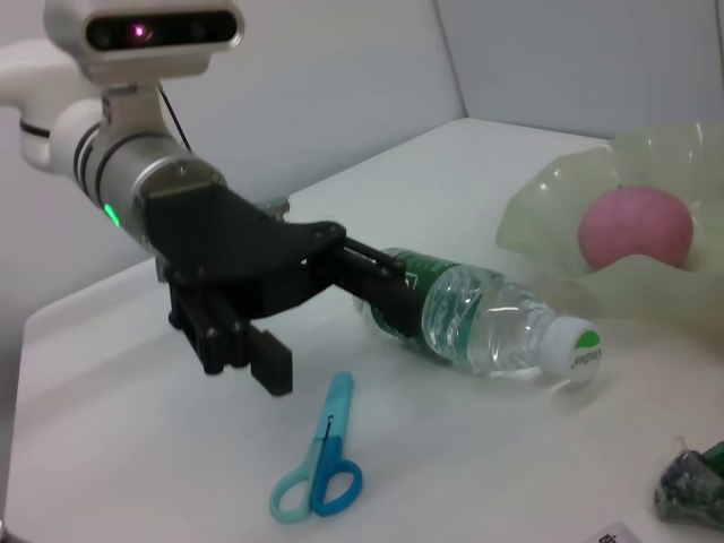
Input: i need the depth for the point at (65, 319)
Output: 72.0cm
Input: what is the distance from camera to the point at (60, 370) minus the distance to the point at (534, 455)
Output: 26.6cm
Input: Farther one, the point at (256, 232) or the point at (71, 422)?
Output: the point at (71, 422)
